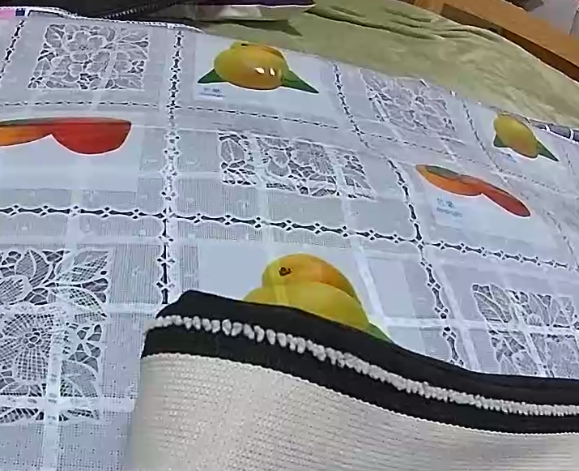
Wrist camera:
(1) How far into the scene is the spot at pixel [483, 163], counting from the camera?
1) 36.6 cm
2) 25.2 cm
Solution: 1
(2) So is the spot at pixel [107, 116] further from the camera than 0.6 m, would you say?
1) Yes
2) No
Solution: 2
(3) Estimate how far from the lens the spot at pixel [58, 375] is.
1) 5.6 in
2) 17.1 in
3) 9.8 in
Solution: 1
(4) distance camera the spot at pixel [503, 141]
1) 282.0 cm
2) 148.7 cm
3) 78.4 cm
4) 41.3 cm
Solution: 4
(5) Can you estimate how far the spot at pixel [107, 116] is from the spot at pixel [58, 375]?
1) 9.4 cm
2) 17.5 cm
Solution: 2
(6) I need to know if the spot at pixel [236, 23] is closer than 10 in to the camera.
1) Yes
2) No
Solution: 2
